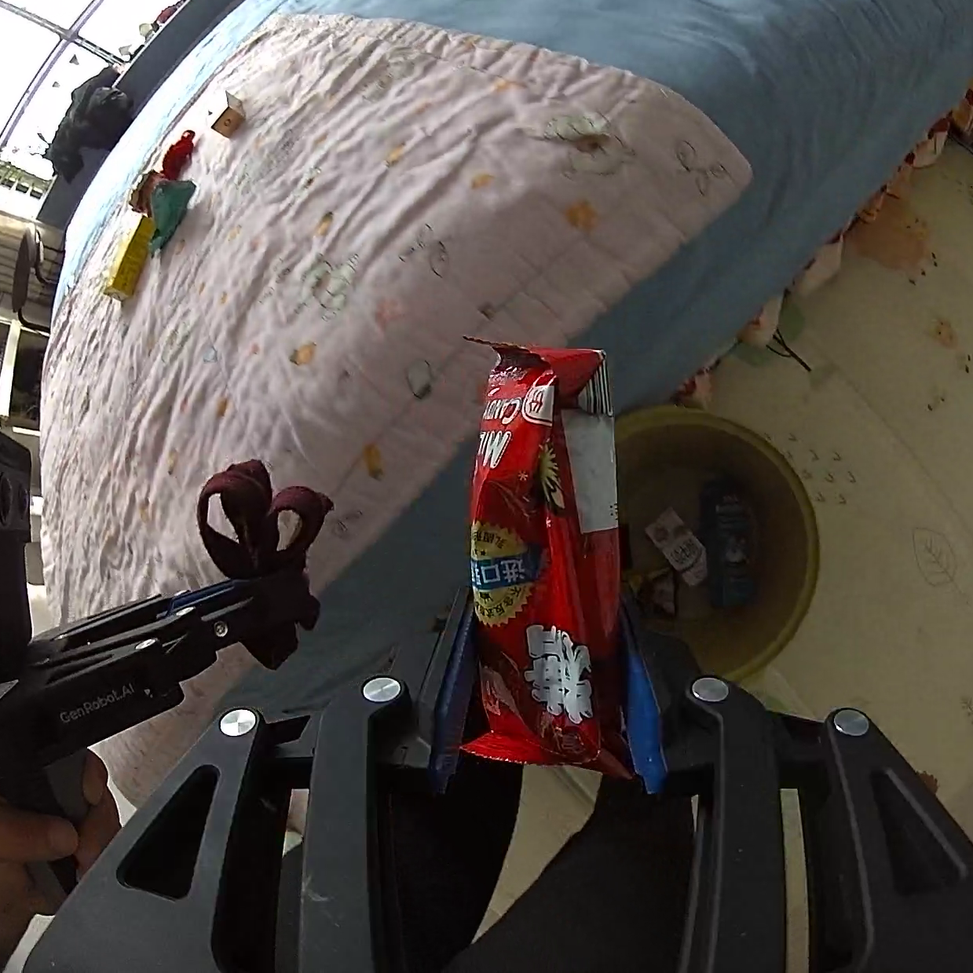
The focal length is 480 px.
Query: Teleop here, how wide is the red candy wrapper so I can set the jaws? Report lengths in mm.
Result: 32
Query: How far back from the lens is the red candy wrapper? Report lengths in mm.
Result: 96
